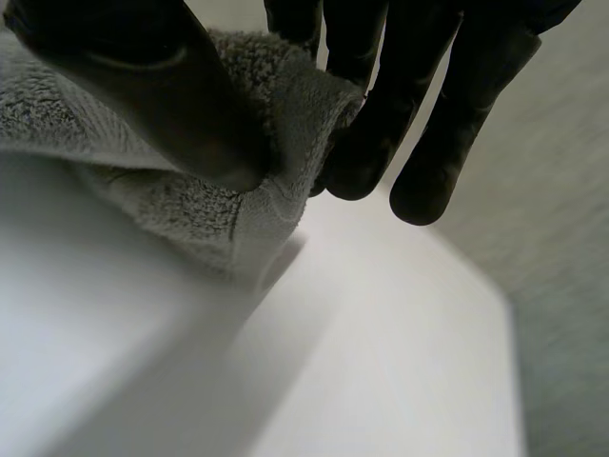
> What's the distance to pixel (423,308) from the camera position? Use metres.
~0.430 m
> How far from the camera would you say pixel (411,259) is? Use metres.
~0.490 m
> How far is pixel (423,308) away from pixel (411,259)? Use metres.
~0.079 m
